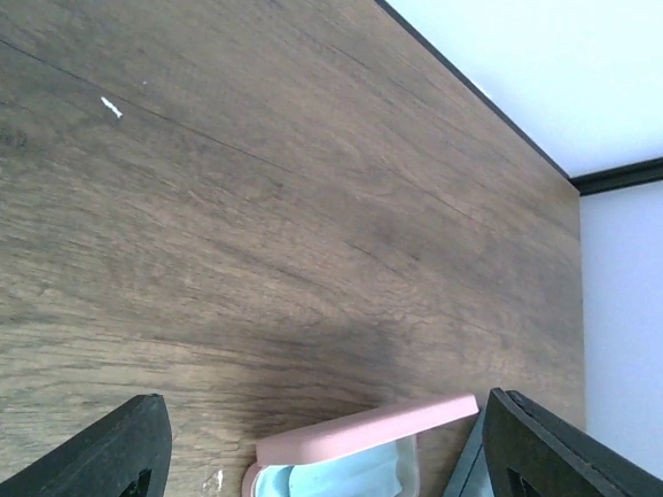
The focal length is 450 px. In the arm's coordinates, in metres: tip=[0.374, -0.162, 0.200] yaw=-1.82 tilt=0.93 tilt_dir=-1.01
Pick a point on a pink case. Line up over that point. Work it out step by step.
Pink case: at (334, 440)
Going straight down, the gripper lands at: (327, 419)
Offset right in the image ≈ 0.106 m
Offset up in the image ≈ -0.036 m
Image right, in the arm's axes = (cos(yaw), sin(yaw)) = (cos(-1.82), sin(-1.82)) = (-0.247, -0.969)
Image up, in the arm's axes = (-sin(yaw), cos(yaw)) = (0.969, -0.247)
Move = offset right * image right + offset up * image up = 0.106 * (-0.247, -0.969) + (-0.036) * (0.969, -0.247) = (-0.061, -0.094) m
New position = tip + move = (0.374, -0.162) + (-0.061, -0.094) = (0.313, -0.256) m
Distance to move = sqrt((-0.061)^2 + (-0.094)^2) = 0.112 m
Lined up before the move (within 0.02 m)? 0.112 >= 0.02, so no
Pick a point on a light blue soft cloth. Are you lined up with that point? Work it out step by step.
Light blue soft cloth: at (332, 492)
Going straight down, the gripper lands at: (327, 419)
Offset right in the image ≈ 0.172 m
Offset up in the image ≈ -0.093 m
Image right, in the arm's axes = (cos(yaw), sin(yaw)) = (cos(-1.82), sin(-1.82)) = (-0.247, -0.969)
Image up, in the arm's axes = (-sin(yaw), cos(yaw)) = (0.969, -0.247)
Move = offset right * image right + offset up * image up = 0.172 * (-0.247, -0.969) + (-0.093) * (0.969, -0.247) = (-0.133, -0.144) m
New position = tip + move = (0.374, -0.162) + (-0.133, -0.144) = (0.241, -0.306) m
Distance to move = sqrt((-0.133)^2 + (-0.144)^2) = 0.196 m
Lined up (within 0.02 m)? 0.196 >= 0.02, so no
